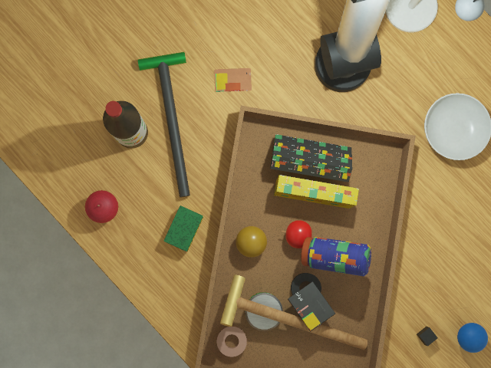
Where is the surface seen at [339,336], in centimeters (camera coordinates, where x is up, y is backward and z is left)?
(-34.3, -175.5, -21.0)

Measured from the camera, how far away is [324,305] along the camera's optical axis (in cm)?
172.9

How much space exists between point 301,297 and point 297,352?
0.463 feet

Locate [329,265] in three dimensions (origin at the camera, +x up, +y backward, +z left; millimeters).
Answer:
(-176, -1692, -181)

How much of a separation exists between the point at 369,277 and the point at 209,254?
0.371m

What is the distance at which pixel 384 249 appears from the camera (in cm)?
181.2

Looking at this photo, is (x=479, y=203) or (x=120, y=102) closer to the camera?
(x=120, y=102)

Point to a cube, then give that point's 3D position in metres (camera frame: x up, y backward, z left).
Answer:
[426, 336], at (-0.344, -1.769, -0.410)

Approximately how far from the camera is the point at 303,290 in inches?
68.50

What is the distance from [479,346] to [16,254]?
1.563 metres

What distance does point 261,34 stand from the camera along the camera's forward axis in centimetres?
185.3

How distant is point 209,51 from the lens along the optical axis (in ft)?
6.059

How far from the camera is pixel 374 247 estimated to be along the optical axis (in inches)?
71.33

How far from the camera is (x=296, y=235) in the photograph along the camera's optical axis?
1.748 m

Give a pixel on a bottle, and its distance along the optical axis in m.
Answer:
[125,123], 1.603 m

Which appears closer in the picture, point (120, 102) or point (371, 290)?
point (120, 102)

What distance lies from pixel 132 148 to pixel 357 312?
0.644 m

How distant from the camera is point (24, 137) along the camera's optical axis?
1819mm
